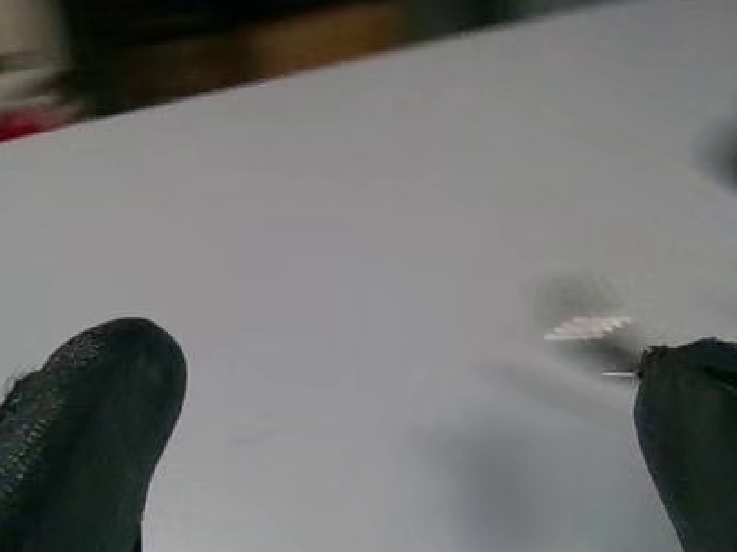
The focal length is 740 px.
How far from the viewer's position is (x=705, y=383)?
3.38 inches

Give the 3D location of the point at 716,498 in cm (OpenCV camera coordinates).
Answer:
(3.9, 2.5, 8.2)

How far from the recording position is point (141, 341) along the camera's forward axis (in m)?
0.088

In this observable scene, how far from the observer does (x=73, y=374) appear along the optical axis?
7.6 cm

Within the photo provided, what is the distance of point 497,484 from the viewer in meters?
0.244

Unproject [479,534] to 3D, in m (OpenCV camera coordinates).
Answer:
(0.035, 0.081, 0.228)

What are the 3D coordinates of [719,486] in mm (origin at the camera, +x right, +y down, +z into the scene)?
(39, 23, 81)

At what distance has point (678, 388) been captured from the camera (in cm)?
9.2

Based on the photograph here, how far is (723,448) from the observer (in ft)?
0.266

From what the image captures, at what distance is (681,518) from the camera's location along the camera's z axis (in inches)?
3.53

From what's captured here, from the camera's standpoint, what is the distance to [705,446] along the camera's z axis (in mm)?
84

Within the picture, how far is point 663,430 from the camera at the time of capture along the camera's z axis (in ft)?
0.312
